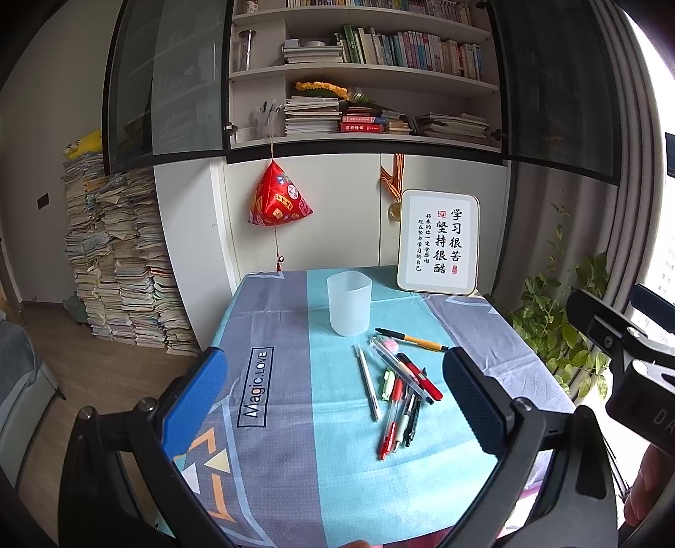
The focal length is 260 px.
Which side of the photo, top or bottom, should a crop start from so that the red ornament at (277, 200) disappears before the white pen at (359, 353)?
top
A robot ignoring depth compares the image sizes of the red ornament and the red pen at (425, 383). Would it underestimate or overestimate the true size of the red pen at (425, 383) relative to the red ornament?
overestimate
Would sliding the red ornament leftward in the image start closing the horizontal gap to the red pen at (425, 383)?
no
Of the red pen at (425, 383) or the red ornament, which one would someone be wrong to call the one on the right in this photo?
the red ornament
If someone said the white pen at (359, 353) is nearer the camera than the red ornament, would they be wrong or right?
right
